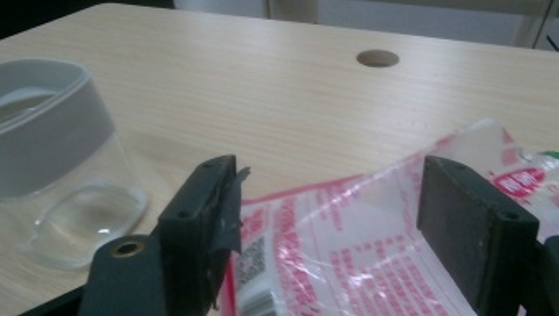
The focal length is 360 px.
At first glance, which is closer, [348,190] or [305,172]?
[348,190]

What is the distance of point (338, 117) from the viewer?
0.331m

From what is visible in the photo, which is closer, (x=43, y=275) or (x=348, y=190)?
(x=348, y=190)

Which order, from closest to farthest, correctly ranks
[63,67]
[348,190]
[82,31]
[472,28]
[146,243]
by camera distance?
[146,243] < [348,190] < [63,67] < [82,31] < [472,28]

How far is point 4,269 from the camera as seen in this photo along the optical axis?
0.233m

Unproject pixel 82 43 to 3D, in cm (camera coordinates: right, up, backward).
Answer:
(-28.8, 16.9, -53.3)

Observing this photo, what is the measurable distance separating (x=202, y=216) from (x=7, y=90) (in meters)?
0.209

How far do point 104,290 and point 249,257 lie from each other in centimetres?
11.1

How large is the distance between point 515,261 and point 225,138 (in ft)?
0.894

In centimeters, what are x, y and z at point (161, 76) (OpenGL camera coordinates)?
(-14.0, 9.8, -43.1)

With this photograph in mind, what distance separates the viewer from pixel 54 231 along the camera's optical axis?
236 mm

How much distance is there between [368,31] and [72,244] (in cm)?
42.7

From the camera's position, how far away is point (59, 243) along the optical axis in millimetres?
240

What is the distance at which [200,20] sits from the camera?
1.885 ft

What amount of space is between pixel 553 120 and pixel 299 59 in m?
0.269

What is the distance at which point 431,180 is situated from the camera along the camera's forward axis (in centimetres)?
9.8

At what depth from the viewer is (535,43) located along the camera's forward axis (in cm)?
139.1

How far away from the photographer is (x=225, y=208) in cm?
9.0

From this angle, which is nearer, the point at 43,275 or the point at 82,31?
the point at 43,275

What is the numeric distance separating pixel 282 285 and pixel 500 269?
9.4cm

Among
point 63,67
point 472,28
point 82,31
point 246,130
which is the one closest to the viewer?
point 63,67

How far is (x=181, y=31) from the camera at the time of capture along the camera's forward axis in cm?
54.2

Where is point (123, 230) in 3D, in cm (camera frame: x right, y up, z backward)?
(-10.3, -4.8, -24.0)
